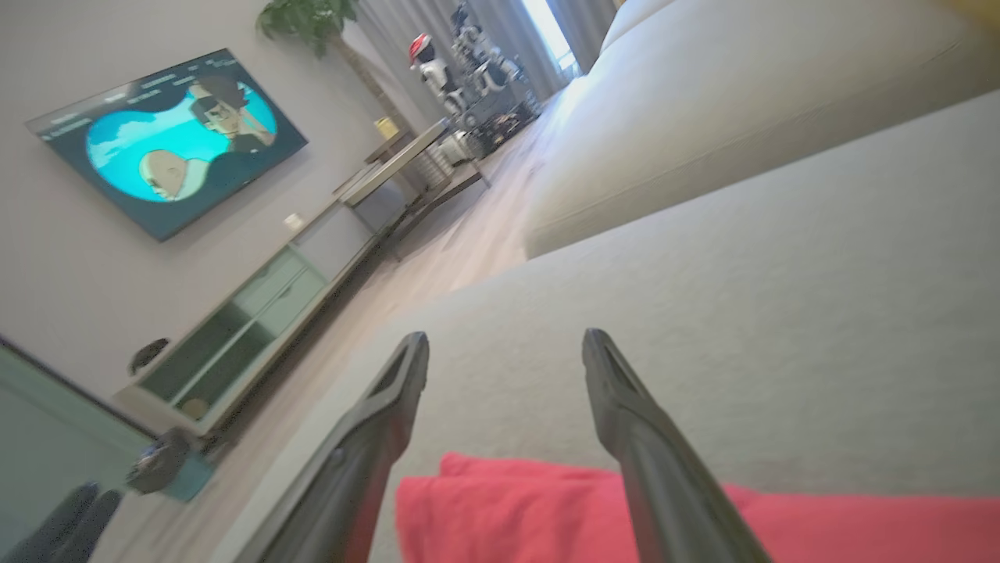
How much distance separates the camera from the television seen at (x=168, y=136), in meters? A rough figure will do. The depth is 2.05 m.
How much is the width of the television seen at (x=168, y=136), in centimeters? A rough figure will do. Probably around 78 cm.
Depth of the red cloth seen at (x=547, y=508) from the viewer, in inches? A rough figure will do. Maybe 5 in.
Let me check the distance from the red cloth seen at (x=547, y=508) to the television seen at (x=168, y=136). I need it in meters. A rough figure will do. Looks like 2.86 m.
